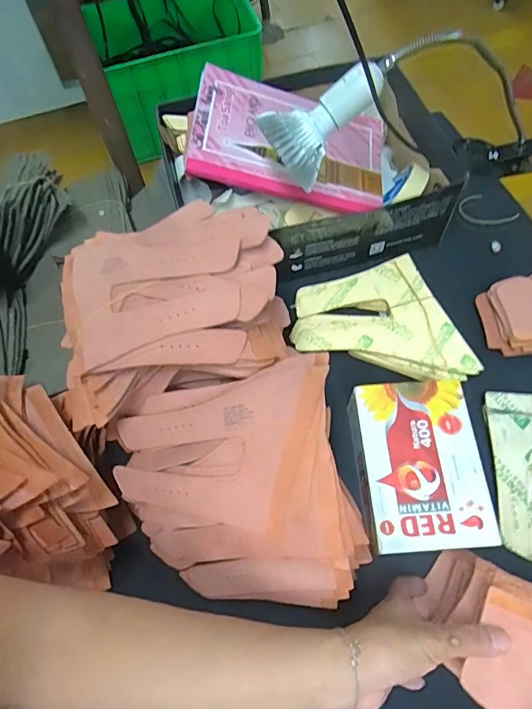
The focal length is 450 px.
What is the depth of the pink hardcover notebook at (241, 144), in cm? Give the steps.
Endpoints: (191, 118), (380, 166)
Real span: about 25.4 cm
Apparent span = sqrt((380 - 191)^2 + (166 - 118)^2) = 195 px
Distance = focal length * real span / apparent span = 450 * 25.4 / 195 = 58.6 cm
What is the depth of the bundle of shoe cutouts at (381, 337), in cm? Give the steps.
Endpoints: (294, 324), (483, 369)
Real span: about 23.1 cm
Apparent span = sqrt((483 - 294)^2 + (369 - 324)^2) = 194 px
Distance = focal length * real span / apparent span = 450 * 23.1 / 194 = 53.6 cm
